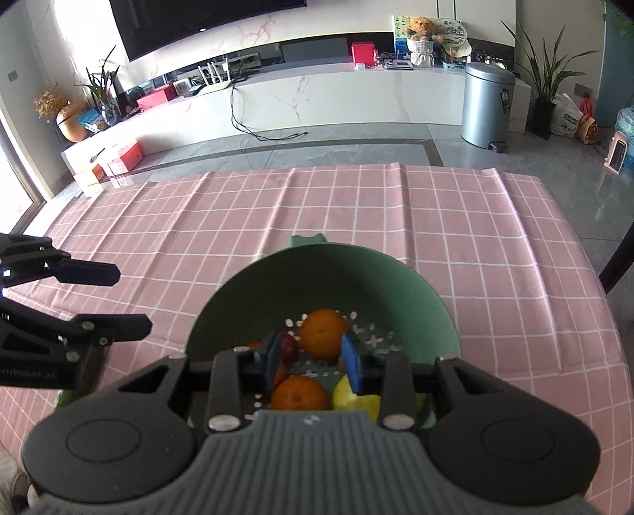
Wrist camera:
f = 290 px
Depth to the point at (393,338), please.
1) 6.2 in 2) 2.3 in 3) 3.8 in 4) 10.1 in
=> 4
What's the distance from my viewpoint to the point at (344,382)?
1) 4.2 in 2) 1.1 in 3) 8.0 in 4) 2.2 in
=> 3
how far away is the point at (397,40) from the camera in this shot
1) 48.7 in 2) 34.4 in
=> 1
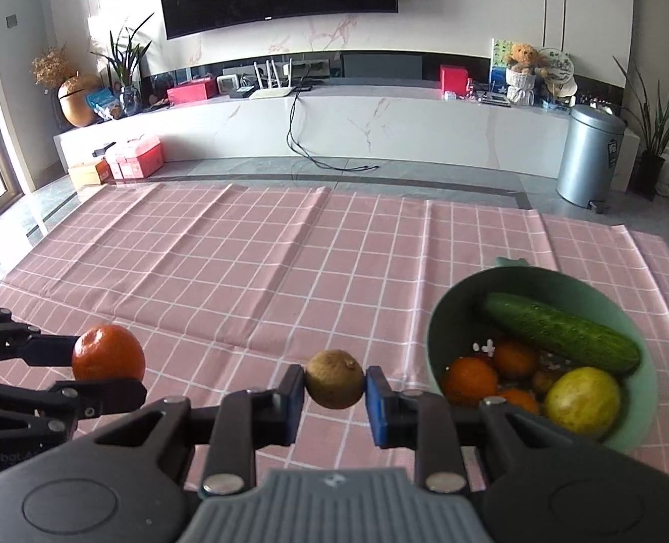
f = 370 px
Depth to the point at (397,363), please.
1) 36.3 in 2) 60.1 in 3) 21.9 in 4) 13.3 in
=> 4
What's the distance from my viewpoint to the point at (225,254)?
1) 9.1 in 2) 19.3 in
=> 2
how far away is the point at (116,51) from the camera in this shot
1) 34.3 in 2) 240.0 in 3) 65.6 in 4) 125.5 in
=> 3
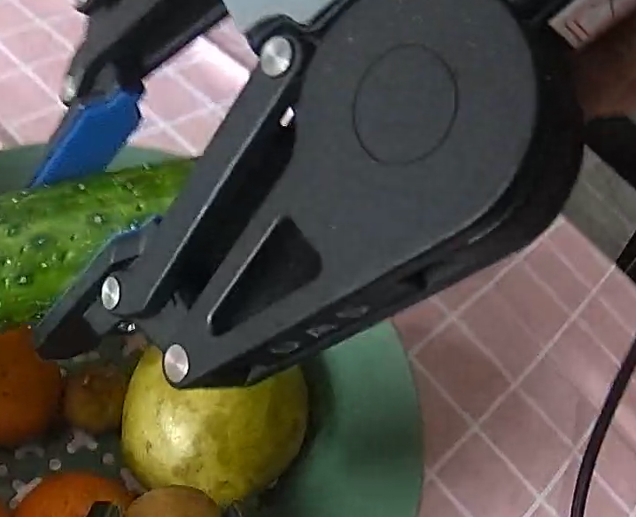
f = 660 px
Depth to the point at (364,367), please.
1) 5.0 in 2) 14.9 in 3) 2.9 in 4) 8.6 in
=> 4
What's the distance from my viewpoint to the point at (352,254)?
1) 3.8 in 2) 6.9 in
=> 1
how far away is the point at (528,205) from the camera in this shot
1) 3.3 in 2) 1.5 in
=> 1
